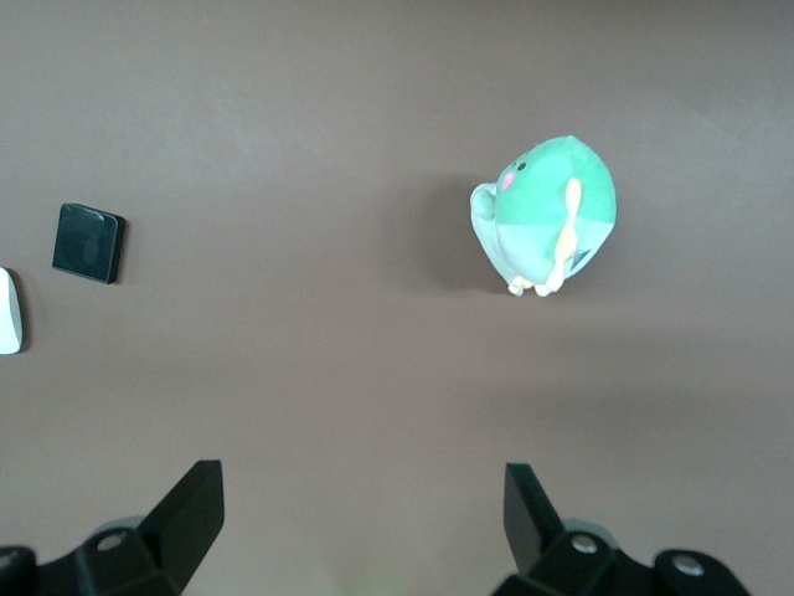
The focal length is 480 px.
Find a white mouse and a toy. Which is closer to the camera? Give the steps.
White mouse: pixel (9, 303), depth ≈ 59.1 cm
Toy: pixel (544, 217), depth ≈ 39.6 cm
Compare the depths: 39.6 < 59.1
Closer: toy
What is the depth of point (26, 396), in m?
0.630
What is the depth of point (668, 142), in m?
0.545
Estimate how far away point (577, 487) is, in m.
0.616
